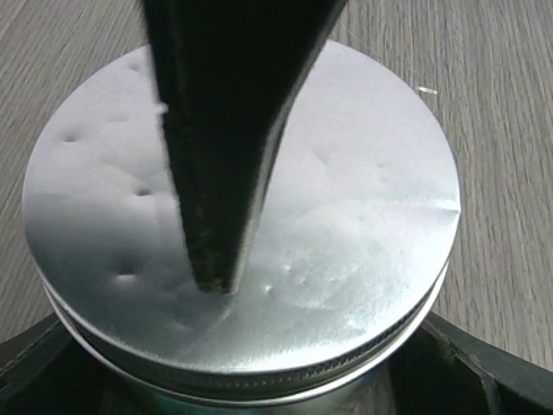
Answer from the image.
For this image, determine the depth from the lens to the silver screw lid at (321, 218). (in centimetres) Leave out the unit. 9
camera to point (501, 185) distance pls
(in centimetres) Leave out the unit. 19
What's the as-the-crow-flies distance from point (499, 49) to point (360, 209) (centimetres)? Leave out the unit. 18
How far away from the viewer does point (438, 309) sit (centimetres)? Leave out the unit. 16
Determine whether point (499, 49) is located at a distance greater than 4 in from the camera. Yes.
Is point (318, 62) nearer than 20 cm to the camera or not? Yes.
